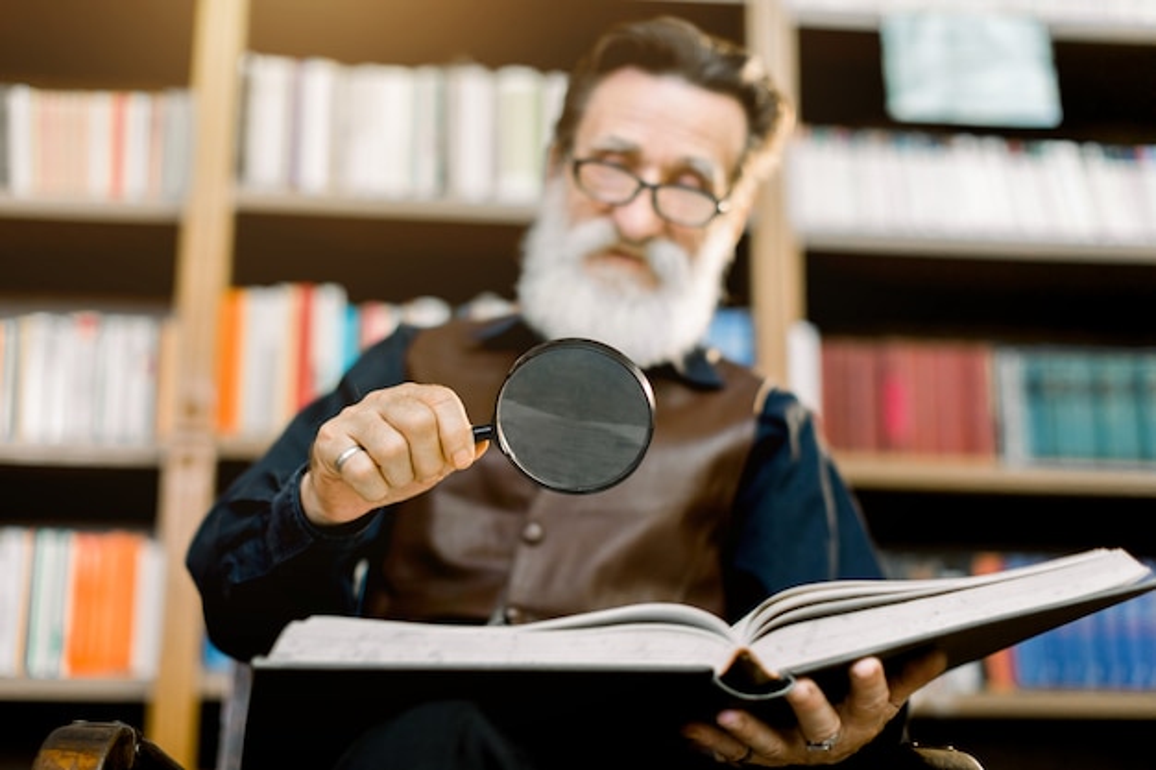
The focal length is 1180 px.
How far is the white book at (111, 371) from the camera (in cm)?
179.0
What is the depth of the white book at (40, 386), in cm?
178.6
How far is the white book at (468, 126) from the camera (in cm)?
189.4
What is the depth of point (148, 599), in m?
1.74
